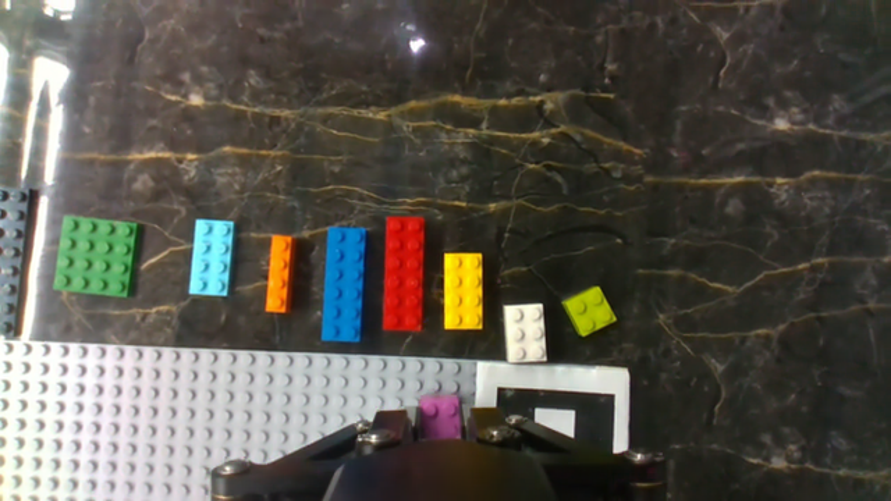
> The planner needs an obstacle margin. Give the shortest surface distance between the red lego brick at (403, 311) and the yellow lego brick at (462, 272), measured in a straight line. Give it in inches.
0.3
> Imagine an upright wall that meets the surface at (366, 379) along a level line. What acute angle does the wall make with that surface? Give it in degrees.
89
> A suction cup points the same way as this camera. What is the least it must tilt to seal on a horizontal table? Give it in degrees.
3
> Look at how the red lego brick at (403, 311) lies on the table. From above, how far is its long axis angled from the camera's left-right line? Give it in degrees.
88
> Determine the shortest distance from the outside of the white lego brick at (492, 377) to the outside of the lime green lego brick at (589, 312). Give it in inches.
0.5
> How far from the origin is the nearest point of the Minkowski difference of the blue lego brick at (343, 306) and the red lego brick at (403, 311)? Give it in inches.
0.3
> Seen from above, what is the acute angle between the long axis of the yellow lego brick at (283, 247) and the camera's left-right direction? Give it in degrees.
87
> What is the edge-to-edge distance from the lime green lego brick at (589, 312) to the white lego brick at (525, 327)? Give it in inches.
0.4
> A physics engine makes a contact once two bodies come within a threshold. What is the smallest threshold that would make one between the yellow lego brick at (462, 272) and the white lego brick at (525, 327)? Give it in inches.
0.4
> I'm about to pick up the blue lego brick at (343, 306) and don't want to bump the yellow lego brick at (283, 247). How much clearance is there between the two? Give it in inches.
0.5
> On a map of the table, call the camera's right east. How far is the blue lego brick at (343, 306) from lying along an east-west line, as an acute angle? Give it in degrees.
88
